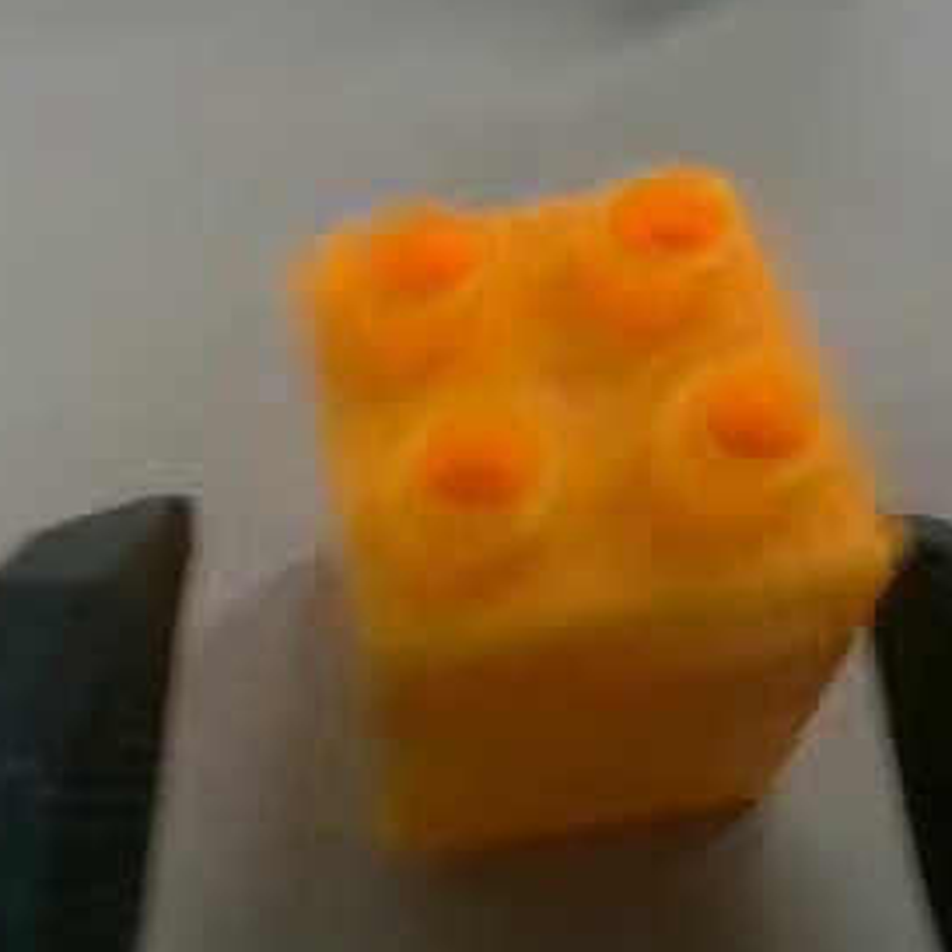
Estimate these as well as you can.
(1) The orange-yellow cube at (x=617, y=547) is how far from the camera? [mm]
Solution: 82 mm.
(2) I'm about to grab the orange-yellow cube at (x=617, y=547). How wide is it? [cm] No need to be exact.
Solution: 3 cm.
